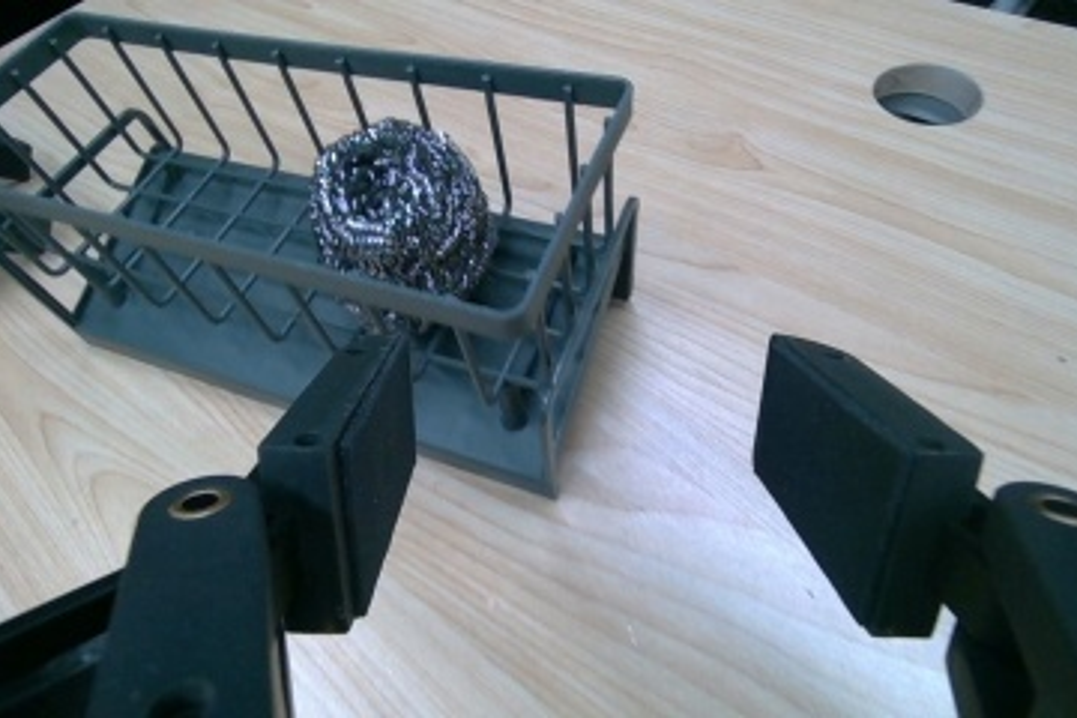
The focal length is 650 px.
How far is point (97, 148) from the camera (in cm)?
27.2
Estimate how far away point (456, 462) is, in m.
0.235
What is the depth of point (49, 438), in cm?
26.8
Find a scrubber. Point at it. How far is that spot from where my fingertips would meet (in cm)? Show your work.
Where the fingertips would meet: at (585, 396), depth ≈ 11.2 cm
Scrubber: at (402, 210), depth ≈ 20.7 cm
Ahead = object depth - fingertip depth = 20.7 - 11.2 = 9.5 cm
Right of the fingertips ≈ -5.1 cm
Down from the fingertips ≈ -5.3 cm
Straight-line distance = √(ahead² + right² + down²) = √(9.5² + (-5.1)² + (-5.3)²) = 12.0 cm
